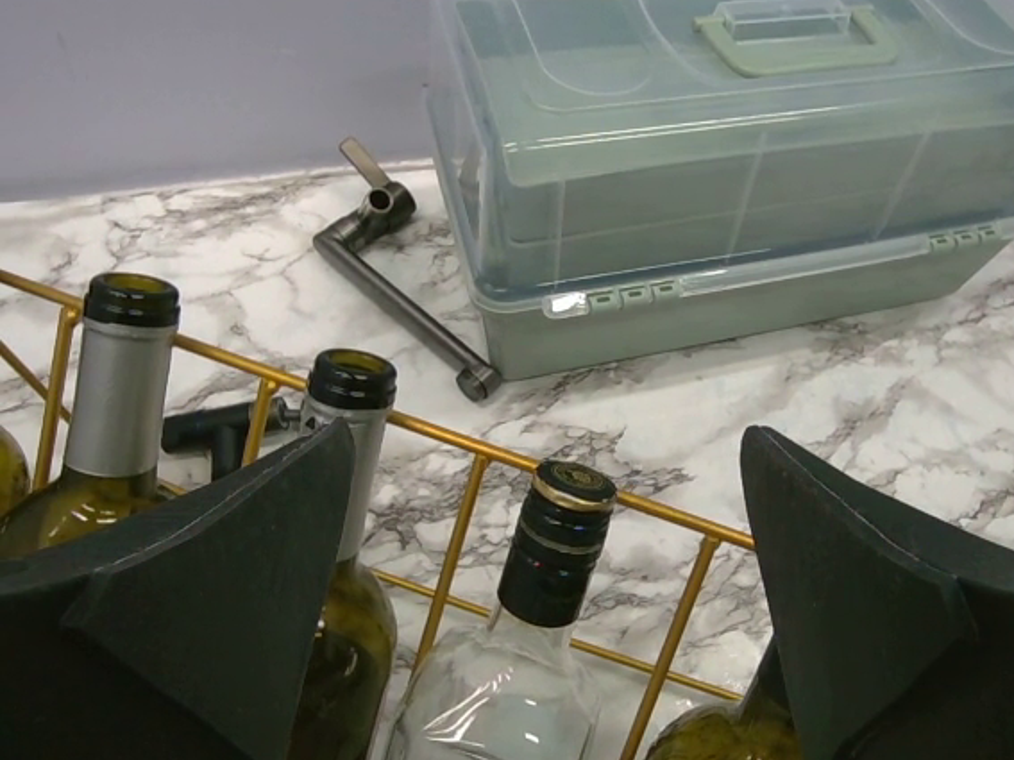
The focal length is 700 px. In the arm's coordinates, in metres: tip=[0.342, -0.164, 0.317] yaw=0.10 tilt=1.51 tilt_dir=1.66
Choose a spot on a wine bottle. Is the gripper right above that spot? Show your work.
Wine bottle: pixel (498, 701)
Going straight down, the gripper lands at: (527, 585)
Offset right in the image ≈ -0.007 m
Offset up in the image ≈ -0.029 m
Image right, in the arm's axes = (cos(yaw), sin(yaw)) = (cos(0.10), sin(0.10)) = (0.995, 0.100)
Image up, in the arm's axes = (-sin(yaw), cos(yaw)) = (-0.100, 0.995)
Move = offset right × image right + offset up × image up = -0.007 × (0.995, 0.100) + (-0.029) × (-0.100, 0.995) = (-0.004, -0.030) m
New position = tip + move = (0.342, -0.164) + (-0.004, -0.030) = (0.338, -0.194) m
Length of the move = √((-0.004)² + (-0.030)²) = 0.030 m
Lined up (within 0.02 m)? 0.030 ≥ 0.02, so no
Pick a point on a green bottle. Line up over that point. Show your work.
Green bottle: pixel (351, 388)
Going straight down, the gripper lands at: (527, 585)
Offset right in the image ≈ -0.059 m
Offset up in the image ≈ 0.050 m
Image right, in the arm's axes = (cos(yaw), sin(yaw)) = (cos(0.10), sin(0.10)) = (0.995, 0.100)
Image up, in the arm's axes = (-sin(yaw), cos(yaw)) = (-0.100, 0.995)
Move = offset right × image right + offset up × image up = -0.059 × (0.995, 0.100) + 0.050 × (-0.100, 0.995) = (-0.064, 0.044) m
New position = tip + move = (0.342, -0.164) + (-0.064, 0.044) = (0.278, -0.120) m
Length of the move = √((-0.064)² + 0.044²) = 0.078 m
Already lined up (within 0.02 m)? 0.078 ≥ 0.02, so no
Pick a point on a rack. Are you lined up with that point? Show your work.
Rack: pixel (712, 533)
Going straight down, the gripper lands at: (527, 585)
Offset right in the image ≈ 0.062 m
Offset up in the image ≈ 0.019 m
Image right, in the arm's axes = (cos(yaw), sin(yaw)) = (cos(0.10), sin(0.10)) = (0.995, 0.100)
Image up, in the arm's axes = (-sin(yaw), cos(yaw)) = (-0.100, 0.995)
Move = offset right × image right + offset up × image up = 0.062 × (0.995, 0.100) + 0.019 × (-0.100, 0.995) = (0.060, 0.025) m
New position = tip + move = (0.342, -0.164) + (0.060, 0.025) = (0.402, -0.139) m
Length of the move = √(0.060² + 0.025²) = 0.065 m
Lined up (within 0.02 m)? 0.065 ≥ 0.02, so no
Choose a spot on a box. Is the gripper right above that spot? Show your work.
Box: pixel (705, 143)
Going straight down, the gripper lands at: (527, 585)
Offset right in the image ≈ 0.083 m
Offset up in the image ≈ 0.230 m
Image right, in the arm's axes = (cos(yaw), sin(yaw)) = (cos(0.10), sin(0.10)) = (0.995, 0.100)
Image up, in the arm's axes = (-sin(yaw), cos(yaw)) = (-0.100, 0.995)
Move = offset right × image right + offset up × image up = 0.083 × (0.995, 0.100) + 0.230 × (-0.100, 0.995) = (0.060, 0.237) m
New position = tip + move = (0.342, -0.164) + (0.060, 0.237) = (0.402, 0.073) m
Length of the move = √(0.060² + 0.237²) = 0.244 m
Lined up (within 0.02 m)? 0.244 ≥ 0.02, so no
